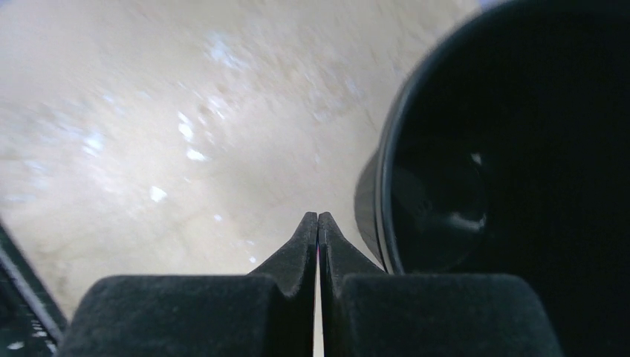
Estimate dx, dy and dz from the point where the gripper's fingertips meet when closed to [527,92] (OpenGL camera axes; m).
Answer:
(0.175, 0.092, -0.117)

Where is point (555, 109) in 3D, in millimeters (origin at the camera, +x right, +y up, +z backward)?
(201, 63, -271)

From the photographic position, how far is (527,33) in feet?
0.671

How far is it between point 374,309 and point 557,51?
10.50 inches

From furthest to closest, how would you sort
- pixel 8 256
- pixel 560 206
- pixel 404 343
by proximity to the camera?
pixel 8 256
pixel 560 206
pixel 404 343

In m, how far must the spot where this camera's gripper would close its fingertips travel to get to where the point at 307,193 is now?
0.278

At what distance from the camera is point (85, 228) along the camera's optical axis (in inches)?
16.22

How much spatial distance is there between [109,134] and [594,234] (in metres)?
0.552

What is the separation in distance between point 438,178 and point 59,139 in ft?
1.612

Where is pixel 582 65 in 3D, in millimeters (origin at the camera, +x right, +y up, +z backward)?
(187, 84, -226)

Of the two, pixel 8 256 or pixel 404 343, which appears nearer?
pixel 404 343

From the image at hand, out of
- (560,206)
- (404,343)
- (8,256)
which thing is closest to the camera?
(404,343)

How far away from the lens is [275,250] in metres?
0.420

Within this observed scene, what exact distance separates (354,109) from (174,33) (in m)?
0.267

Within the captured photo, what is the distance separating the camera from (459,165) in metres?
0.375

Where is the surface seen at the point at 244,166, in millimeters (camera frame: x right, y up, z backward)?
(-101, 22, -427)

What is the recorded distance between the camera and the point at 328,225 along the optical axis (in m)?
0.125

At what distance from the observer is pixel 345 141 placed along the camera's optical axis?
43.5 centimetres

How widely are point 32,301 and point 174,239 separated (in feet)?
0.626

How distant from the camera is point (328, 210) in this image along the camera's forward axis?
1.402 ft

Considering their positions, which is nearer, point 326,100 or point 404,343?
point 404,343

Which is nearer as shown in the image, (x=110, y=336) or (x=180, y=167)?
(x=110, y=336)

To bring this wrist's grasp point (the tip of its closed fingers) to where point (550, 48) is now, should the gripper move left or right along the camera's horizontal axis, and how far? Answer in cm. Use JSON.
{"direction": "right", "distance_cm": 15.9}

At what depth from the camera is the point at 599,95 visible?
0.241 m

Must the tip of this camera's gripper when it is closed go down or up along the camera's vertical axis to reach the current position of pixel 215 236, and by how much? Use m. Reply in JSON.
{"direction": "down", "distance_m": 0.054}

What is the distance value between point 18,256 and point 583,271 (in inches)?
24.88

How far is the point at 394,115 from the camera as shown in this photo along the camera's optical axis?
0.164 metres
